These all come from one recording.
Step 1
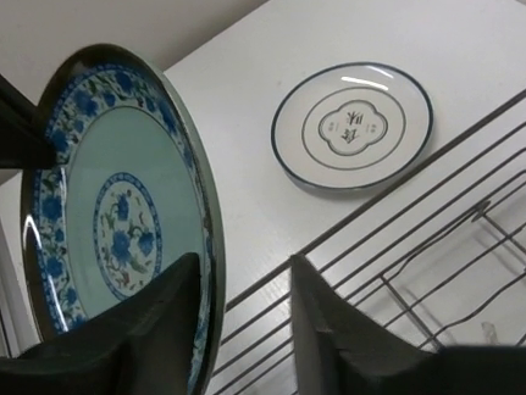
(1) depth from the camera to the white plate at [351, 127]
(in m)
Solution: About 0.551 m.
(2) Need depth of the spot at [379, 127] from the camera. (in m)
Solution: About 0.539 m.
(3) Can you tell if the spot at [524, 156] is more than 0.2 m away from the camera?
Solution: Yes.
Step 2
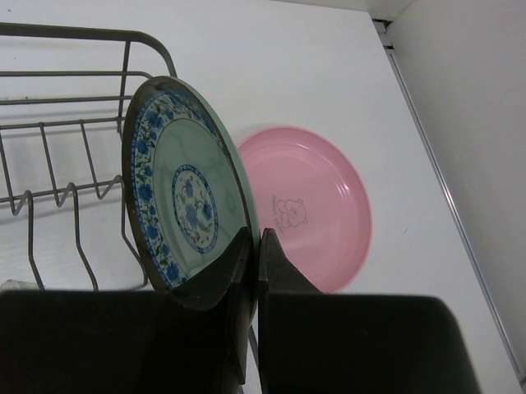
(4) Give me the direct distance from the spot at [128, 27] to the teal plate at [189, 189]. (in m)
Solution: About 0.273 m.
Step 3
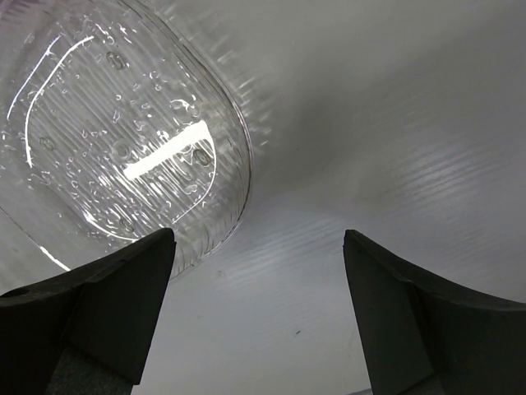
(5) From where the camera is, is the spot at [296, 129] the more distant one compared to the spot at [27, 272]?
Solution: No.
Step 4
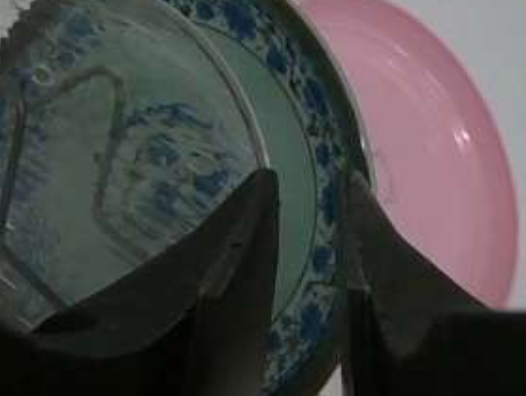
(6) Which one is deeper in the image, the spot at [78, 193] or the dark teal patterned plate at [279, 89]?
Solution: The spot at [78, 193].
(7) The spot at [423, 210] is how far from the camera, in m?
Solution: About 0.411 m.
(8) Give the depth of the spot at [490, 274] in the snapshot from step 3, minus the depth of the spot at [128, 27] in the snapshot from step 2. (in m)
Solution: -0.188 m.
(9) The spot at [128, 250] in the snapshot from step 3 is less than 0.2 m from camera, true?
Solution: Yes.
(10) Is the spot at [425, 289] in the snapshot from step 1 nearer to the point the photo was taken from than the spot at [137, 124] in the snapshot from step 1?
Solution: No.
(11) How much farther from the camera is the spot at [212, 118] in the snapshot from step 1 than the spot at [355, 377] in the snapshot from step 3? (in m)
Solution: 0.419 m.
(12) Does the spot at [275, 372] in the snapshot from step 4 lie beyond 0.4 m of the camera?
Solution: No.
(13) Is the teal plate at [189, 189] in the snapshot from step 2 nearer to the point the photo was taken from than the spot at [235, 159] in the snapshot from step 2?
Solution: No.
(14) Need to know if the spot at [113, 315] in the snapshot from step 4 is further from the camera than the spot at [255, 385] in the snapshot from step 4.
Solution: No.
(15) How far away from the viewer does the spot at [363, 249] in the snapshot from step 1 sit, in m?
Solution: About 0.475 m.
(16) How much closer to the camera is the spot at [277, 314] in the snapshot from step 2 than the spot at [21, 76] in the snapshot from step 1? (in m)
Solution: 0.600 m.
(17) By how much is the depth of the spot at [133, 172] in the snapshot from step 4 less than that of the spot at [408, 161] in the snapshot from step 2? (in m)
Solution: 0.271 m.
